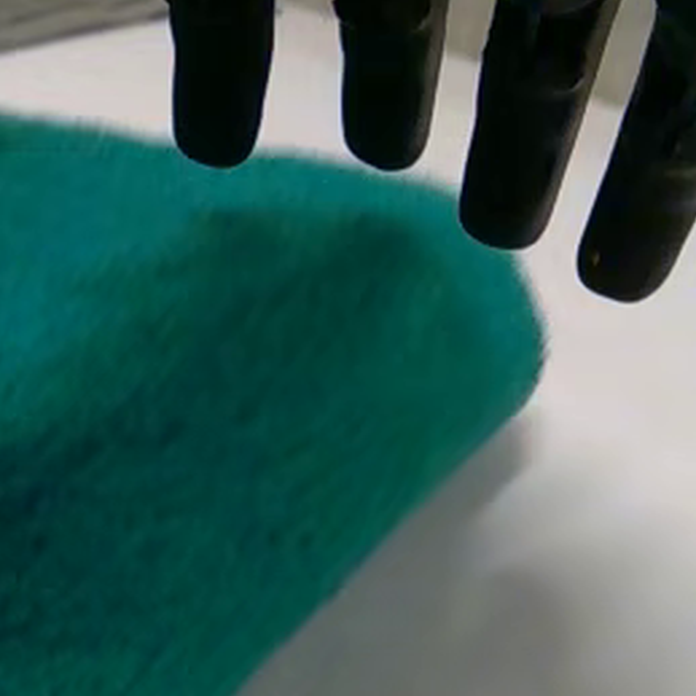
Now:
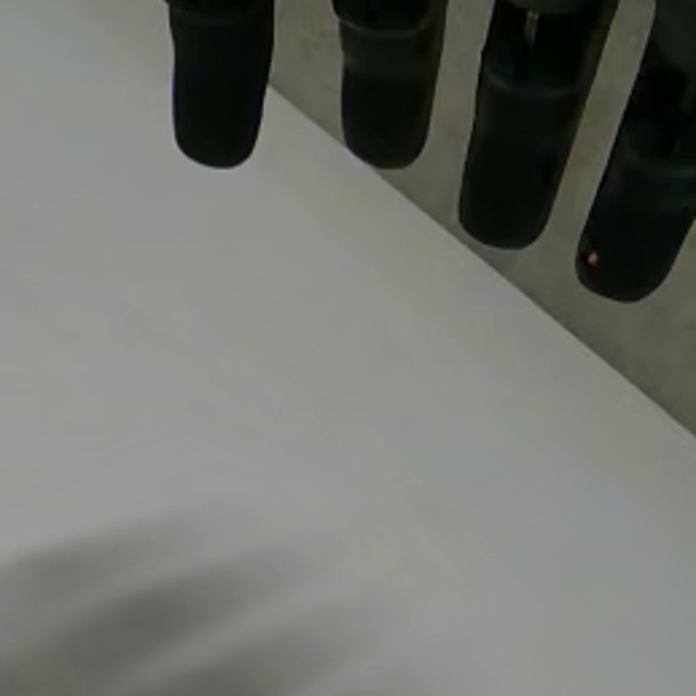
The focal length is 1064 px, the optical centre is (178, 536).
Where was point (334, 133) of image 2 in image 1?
hidden
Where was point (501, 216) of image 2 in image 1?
on the gripper
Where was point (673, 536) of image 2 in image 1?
out of view
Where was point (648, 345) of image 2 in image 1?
out of view
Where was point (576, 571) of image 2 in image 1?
out of view
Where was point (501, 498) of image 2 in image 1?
out of view
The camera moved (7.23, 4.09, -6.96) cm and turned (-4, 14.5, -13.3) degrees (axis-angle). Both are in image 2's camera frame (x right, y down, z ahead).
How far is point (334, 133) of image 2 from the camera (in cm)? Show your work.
Match in image 1: hidden, so can't triangulate
Depth by eye ≈ 73.5 cm
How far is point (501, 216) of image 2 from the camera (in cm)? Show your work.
Match in image 1: it moves with the camera, so can't triangulate
Depth by eye ≈ 14.4 cm
